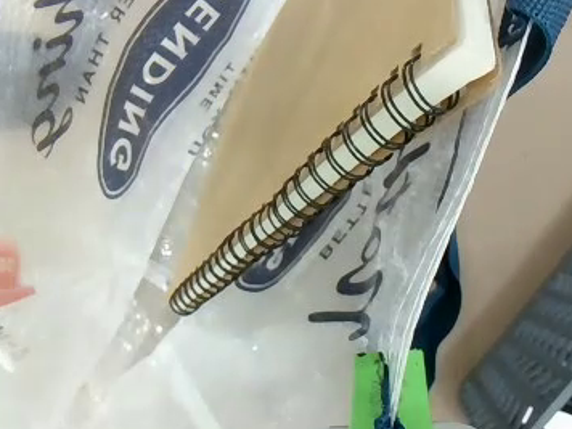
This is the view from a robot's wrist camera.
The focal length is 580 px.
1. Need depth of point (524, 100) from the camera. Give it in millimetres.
~340 millimetres
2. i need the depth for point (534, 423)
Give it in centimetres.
~23.3 centimetres
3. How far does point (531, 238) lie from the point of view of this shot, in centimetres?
~34.2 centimetres
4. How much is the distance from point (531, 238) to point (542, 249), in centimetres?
~1.1 centimetres
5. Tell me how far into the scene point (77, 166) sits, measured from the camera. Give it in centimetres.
~33.9 centimetres
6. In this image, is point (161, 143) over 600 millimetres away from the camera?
No
